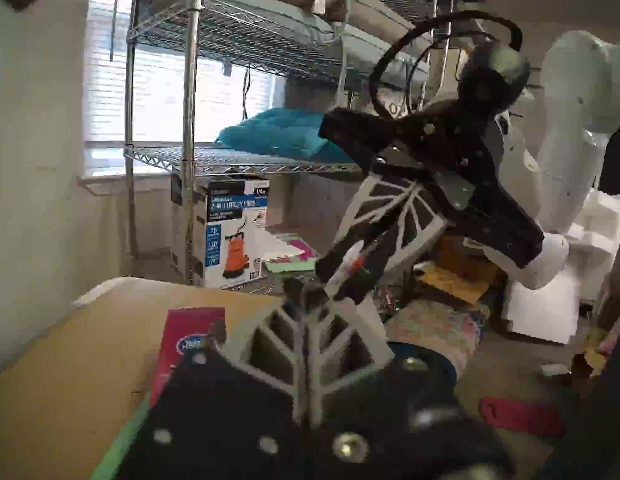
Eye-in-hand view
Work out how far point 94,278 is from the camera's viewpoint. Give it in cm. About 103.9 centimetres
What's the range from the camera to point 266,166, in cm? About 85.4 centimetres
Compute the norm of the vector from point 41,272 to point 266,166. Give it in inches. About 33.9 inches
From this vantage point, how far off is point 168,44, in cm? About 87.7 centimetres
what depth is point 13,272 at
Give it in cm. About 82.5 centimetres
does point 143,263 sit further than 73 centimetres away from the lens Yes
